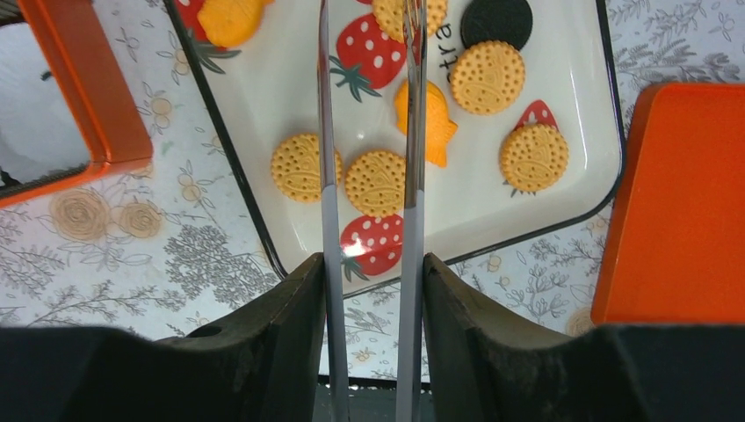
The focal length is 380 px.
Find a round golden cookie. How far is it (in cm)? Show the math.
Position in the image: (488, 78)
Edges: (451, 78), (524, 78)
Span in the image = 524 − 451 = 73 px
True span ≈ 4.8 cm
Depth = focal length × true span ÷ span in the image = 380 × 4.8 ÷ 73 = 25.0 cm
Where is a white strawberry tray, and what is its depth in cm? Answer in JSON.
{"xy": [256, 76], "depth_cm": 25.2}
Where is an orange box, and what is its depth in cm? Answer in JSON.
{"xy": [671, 276], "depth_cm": 31.6}
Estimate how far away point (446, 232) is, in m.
0.29
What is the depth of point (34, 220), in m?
0.27
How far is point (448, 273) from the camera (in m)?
0.12
